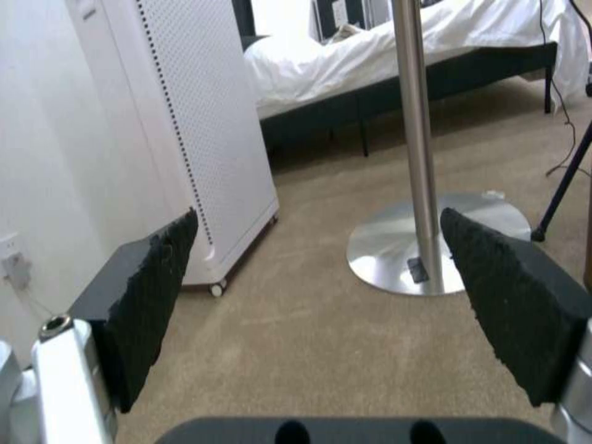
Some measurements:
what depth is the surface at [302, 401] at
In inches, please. Measured from the camera, the surface at [302, 401] is 26.4 inches away.
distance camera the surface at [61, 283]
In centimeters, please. The surface at [61, 283] sits 114.0 centimeters from the camera.
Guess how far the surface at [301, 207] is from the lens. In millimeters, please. The surface at [301, 207] appears at a camera distance of 1589 millimeters.
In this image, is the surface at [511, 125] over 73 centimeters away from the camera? yes
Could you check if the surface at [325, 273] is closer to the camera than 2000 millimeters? yes
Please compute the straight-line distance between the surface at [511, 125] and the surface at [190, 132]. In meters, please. A straight line from the surface at [511, 125] to the surface at [190, 132] would be 1.676 meters long.
